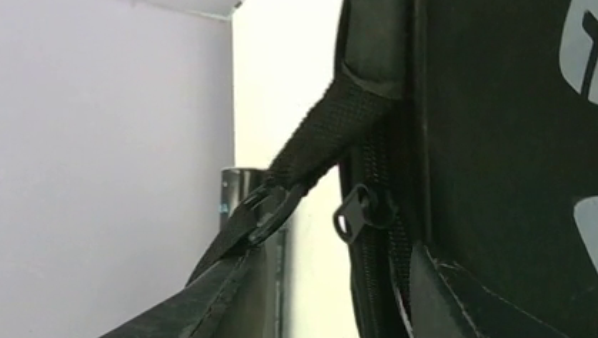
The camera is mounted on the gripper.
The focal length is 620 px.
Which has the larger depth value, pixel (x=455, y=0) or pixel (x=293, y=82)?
Probably pixel (x=293, y=82).

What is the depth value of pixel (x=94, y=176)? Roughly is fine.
Looks like 29 inches.

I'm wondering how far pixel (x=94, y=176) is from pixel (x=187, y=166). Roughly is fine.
Roughly 4 inches.

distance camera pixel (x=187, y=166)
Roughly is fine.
About 31 inches.

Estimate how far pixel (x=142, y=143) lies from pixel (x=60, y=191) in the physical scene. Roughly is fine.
The distance is about 4 inches.

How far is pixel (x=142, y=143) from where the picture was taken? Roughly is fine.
Around 30 inches.

